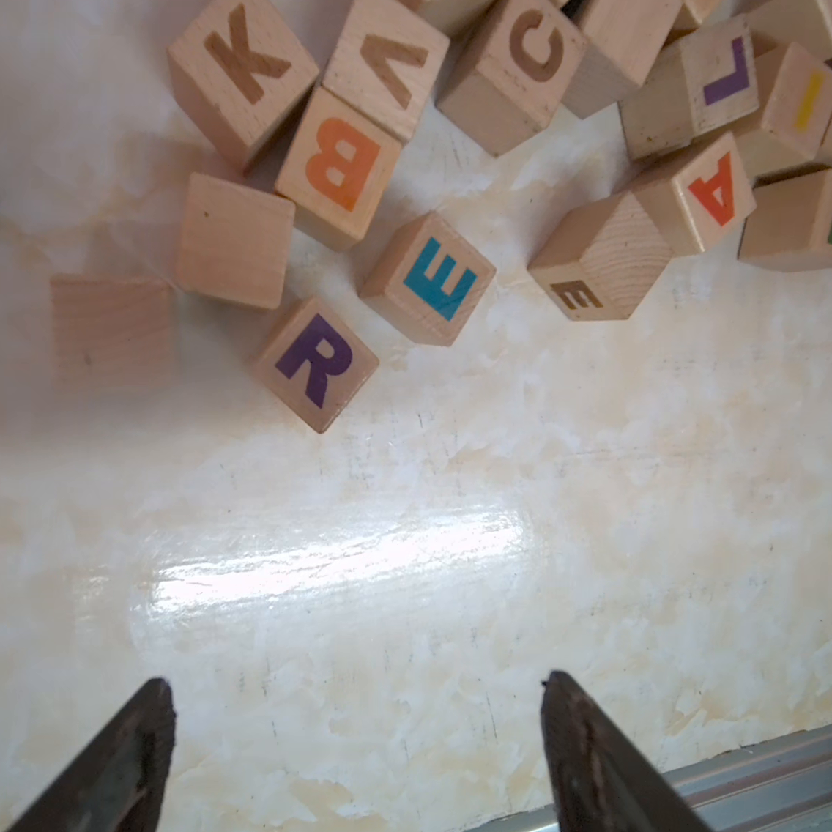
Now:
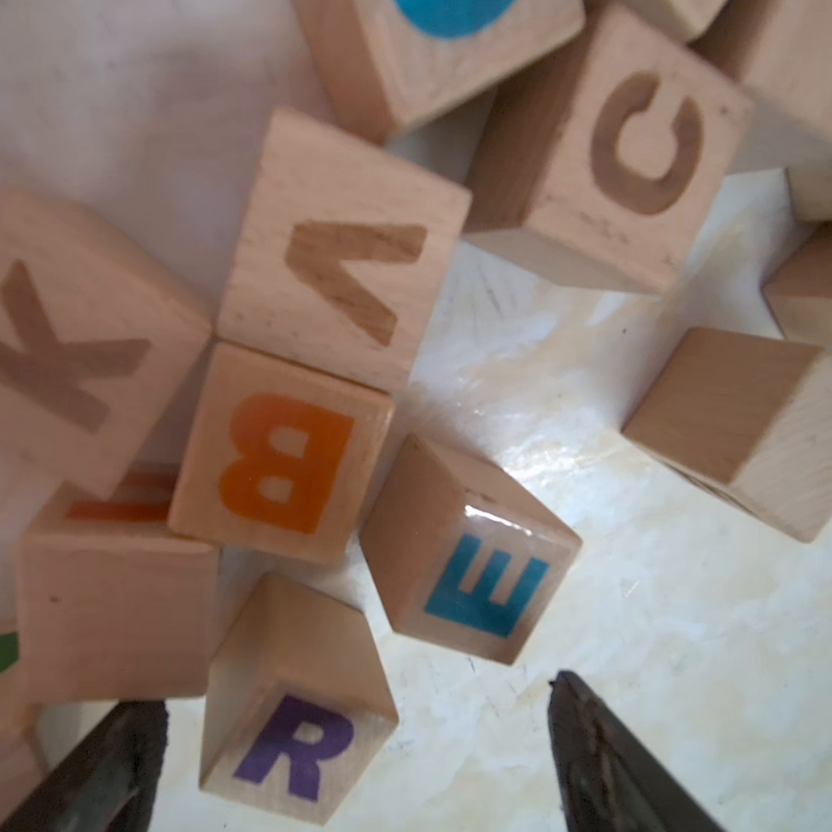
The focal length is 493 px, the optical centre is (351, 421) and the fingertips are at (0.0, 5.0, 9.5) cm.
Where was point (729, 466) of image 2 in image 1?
[579, 252]
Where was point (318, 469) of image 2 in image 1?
[358, 170]
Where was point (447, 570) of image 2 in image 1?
[420, 258]
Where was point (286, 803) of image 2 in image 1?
[302, 403]
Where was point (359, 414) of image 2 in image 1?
[384, 145]
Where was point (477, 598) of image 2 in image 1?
[434, 285]
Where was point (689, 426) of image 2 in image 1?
[563, 248]
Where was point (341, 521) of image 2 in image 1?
[366, 208]
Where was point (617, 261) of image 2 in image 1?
[519, 101]
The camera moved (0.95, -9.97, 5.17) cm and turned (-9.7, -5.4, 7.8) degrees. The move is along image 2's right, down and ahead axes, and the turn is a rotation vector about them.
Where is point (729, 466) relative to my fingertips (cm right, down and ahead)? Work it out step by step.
Match in image 1: (579, 252)
Lens distortion: small
Without the rotation = (579, 252) rotated by (9.7, 5.4, -7.8) degrees = (626, 102)
Parallax in y = 102 − 466 = -364 px
Pixels from centre = 102 − 421 = -319 px
Depth = (focal length × move down − pixels from centre × move ahead) / parallax = (493 × (-9.97) − (-319) × 5.17) / (-364) = (-4915.21 − (-1649.23)) / (-364) = -3265.98 / (-364) = 9.0 cm
Right of the camera = (x − centre x) × depth / focal length = (729 − 351) × 9.0 / 493 = 6.9 cm
Down from the camera = (y − centre y) × depth / focal length = (466 − 421) × 9.0 / 493 = 0.8 cm
From the fingertips = (right, down, depth) − fingertips = (6.9, 0.8, 9.0) − (0.0, 5.0, 9.5) = (6.9, -4.2, -0.5) cm
Between the fingers? no
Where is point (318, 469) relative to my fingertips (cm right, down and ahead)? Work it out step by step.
Match in image 1: (358, 170)
Lens distortion: small, but non-square pixels can throw off triangulation
Estimated depth ≈ 7.7 cm
Right of the camera = (x − centre x) × depth / focal length = (318 − 351) × 7.7 / 493 = -0.5 cm
Down from the camera = (y − centre y) × depth / focal length = (469 − 421) × 7.7 / 493 = 0.7 cm
From the fingertips = (right, down, depth) − fingertips = (-0.5, 0.7, 7.7) − (0.0, 5.0, 9.5) = (-0.5, -4.3, -1.8) cm
Between the fingers? no
